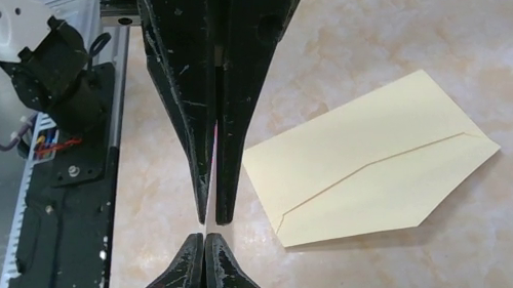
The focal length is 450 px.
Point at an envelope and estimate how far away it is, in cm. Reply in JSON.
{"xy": [354, 174], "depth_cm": 43.6}
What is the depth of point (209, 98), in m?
0.15
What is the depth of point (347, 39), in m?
0.53
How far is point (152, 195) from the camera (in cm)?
49.7
